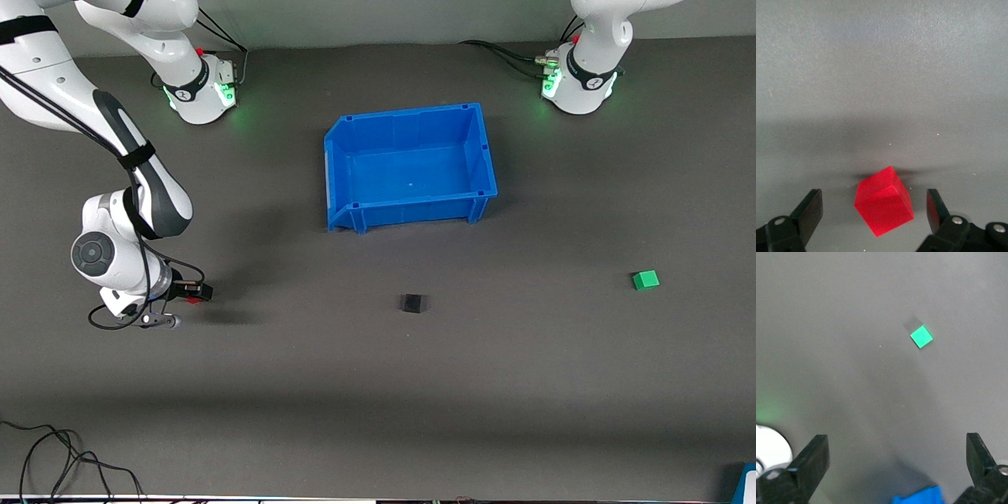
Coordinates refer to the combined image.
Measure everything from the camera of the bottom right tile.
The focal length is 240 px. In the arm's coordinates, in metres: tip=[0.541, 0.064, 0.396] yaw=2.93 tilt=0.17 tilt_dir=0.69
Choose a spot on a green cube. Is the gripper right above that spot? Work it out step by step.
Green cube: pixel (922, 337)
Going straight down, the gripper lands at: (926, 349)
Offset right in the image ≈ -0.010 m
Offset up in the image ≈ 0.028 m
Image right, in the arm's axes = (cos(yaw), sin(yaw)) = (cos(2.93), sin(2.93)) = (-0.978, 0.210)
Image up, in the arm's axes = (-sin(yaw), cos(yaw)) = (-0.210, -0.978)
Move = offset right * image right + offset up * image up = -0.010 * (-0.978, 0.210) + 0.028 * (-0.210, -0.978) = (0.004, -0.029) m
New position = tip + move = (0.541, 0.064) + (0.004, -0.029) = (0.545, 0.035) m
Length of the move = sqrt(0.004^2 + (-0.029)^2) = 0.029 m
Lined up (within 0.02 m)? 0.029 >= 0.02, so no
